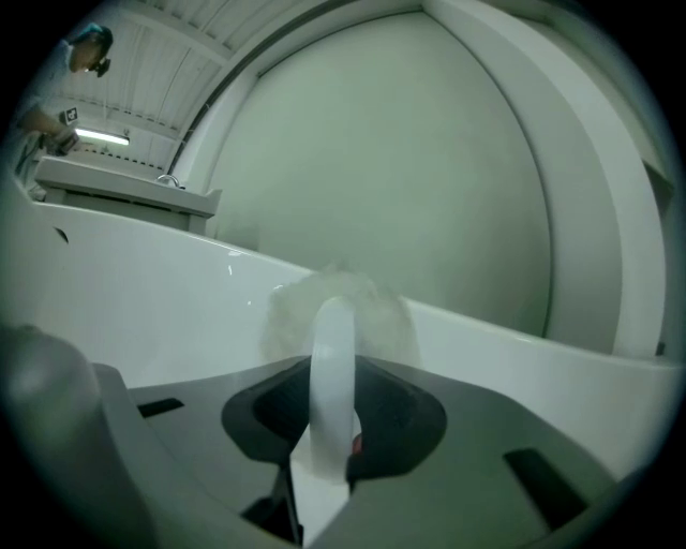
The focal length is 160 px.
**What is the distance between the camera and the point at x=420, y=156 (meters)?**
0.304 meters

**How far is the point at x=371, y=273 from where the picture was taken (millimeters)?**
349 millimeters

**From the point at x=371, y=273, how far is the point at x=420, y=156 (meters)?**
0.305 meters

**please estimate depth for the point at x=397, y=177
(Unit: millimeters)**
329 millimeters

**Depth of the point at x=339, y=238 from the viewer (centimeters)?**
38.5 centimeters

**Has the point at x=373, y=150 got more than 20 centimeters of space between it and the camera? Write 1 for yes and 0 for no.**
1

